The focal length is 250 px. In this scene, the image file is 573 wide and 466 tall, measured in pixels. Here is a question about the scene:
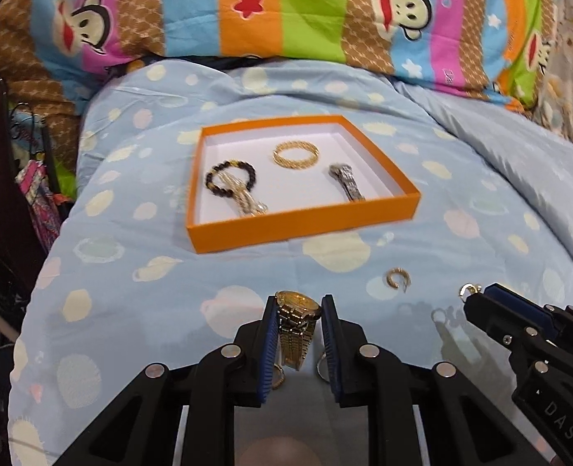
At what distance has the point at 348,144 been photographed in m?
0.338

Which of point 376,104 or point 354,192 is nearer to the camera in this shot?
point 354,192

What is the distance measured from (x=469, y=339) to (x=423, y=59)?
2.339 feet

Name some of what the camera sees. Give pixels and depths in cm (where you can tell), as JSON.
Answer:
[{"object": "silver watch", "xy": [347, 182], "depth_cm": 25.8}, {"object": "gold watch", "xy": [297, 324], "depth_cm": 11.3}, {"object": "black bead bracelet", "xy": [229, 179]}, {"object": "gold hoop earring", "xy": [398, 278]}, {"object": "striped monkey-print duvet", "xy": [299, 10]}, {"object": "gold bangle", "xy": [296, 155]}]

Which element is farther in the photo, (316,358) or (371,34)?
(371,34)

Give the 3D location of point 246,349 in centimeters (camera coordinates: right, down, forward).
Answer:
(-1.4, 4.1, 8.3)

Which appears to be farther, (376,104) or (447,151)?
(376,104)

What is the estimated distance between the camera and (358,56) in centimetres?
48.8

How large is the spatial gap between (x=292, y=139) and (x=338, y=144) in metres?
0.065

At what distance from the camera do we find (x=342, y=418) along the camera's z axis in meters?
0.114

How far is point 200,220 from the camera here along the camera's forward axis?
229 mm

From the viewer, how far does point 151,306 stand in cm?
16.6

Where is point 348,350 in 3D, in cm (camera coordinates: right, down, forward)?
(2.2, 4.1, 8.1)

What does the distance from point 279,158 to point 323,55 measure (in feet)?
1.211

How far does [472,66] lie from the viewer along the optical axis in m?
0.506

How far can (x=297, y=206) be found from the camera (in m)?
0.246

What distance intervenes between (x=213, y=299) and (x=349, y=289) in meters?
0.097

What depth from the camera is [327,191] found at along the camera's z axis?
0.857 ft
